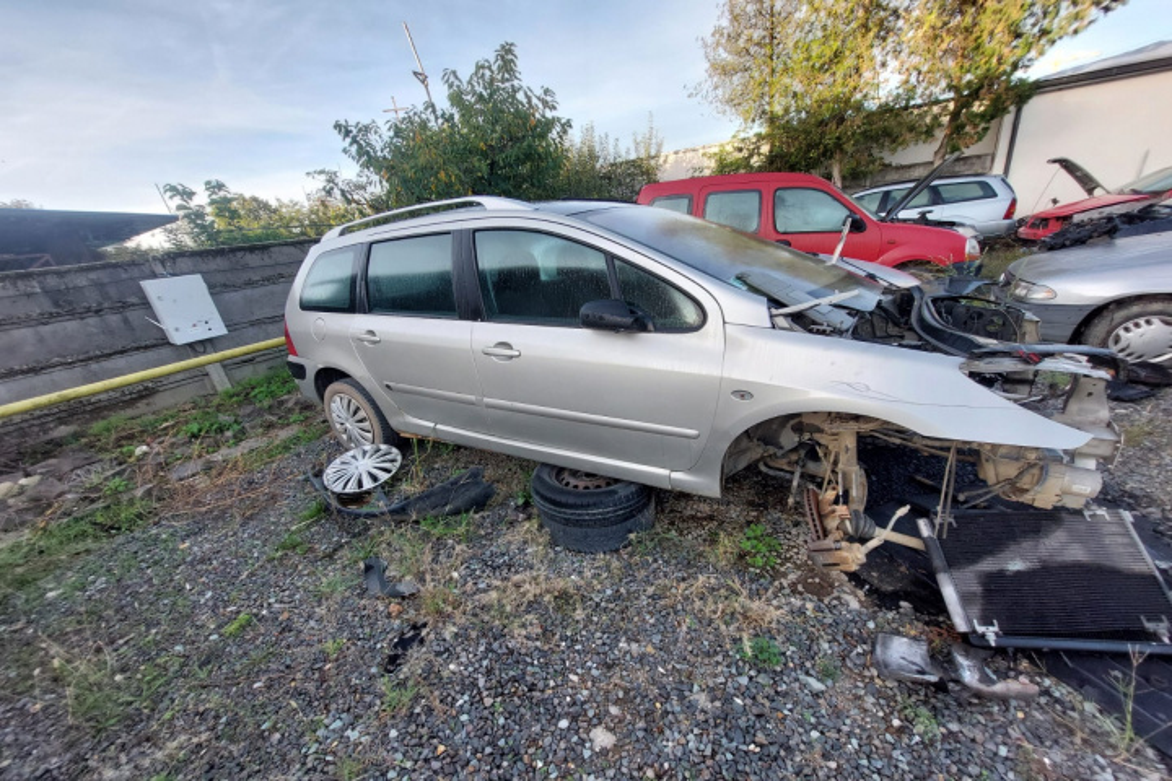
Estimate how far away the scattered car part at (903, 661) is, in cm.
160.1
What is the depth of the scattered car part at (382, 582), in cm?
221.7
